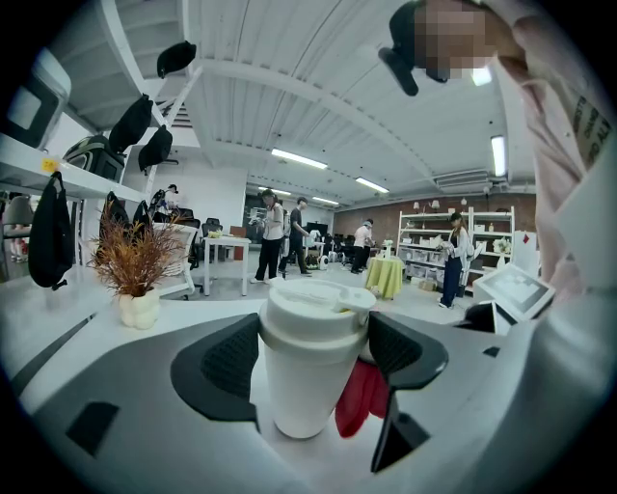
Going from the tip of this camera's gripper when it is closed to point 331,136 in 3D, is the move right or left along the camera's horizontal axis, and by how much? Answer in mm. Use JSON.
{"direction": "right", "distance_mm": 369}

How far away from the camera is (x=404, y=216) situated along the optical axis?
149.55 inches

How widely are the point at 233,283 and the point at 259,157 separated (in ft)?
10.23

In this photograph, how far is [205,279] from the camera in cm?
164.4

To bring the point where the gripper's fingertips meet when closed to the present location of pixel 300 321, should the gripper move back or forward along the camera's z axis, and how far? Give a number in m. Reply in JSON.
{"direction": "back", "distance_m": 0.038}

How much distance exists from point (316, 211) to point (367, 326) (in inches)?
233.26

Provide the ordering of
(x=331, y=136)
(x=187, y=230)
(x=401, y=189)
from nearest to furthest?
(x=187, y=230) < (x=331, y=136) < (x=401, y=189)

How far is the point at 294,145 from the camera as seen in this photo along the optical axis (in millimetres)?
2851

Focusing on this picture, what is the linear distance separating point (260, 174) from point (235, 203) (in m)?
1.33

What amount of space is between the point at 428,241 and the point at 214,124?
18.174 ft

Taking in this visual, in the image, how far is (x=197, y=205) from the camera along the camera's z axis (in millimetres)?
3427

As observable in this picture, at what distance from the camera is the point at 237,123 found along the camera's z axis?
2.09 metres

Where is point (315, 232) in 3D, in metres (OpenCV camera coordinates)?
(0.156, -0.461, 5.639)

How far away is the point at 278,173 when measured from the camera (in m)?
4.37

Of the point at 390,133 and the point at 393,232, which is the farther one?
the point at 393,232

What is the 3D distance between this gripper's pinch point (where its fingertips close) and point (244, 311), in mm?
375

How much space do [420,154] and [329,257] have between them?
3.96 metres

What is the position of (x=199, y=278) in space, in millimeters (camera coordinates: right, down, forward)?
(-1953, 600, 2123)

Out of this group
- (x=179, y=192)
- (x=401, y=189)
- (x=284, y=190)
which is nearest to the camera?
(x=179, y=192)

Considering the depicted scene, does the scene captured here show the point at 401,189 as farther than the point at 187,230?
Yes

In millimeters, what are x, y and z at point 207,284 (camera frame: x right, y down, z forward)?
(-1389, 540, 1669)

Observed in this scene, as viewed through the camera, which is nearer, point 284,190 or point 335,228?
point 284,190

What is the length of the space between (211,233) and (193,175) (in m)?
3.21

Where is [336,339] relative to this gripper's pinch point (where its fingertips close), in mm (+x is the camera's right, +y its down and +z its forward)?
(6, 1, -37)

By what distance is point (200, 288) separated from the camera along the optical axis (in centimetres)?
172.6

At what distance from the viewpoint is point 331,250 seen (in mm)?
5104

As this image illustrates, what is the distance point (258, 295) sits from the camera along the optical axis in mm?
2027
